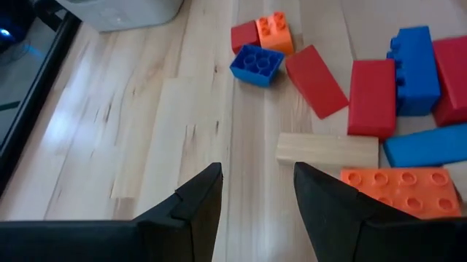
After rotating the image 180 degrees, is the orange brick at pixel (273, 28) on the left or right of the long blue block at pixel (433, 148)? Right
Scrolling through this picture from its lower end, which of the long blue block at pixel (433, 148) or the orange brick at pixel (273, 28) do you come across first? The long blue block
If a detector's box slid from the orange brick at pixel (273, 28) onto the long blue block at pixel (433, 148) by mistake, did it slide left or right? Right
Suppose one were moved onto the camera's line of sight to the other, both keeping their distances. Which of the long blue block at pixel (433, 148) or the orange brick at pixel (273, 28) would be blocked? The orange brick
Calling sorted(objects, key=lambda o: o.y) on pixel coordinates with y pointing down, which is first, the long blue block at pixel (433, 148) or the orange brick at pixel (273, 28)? The orange brick
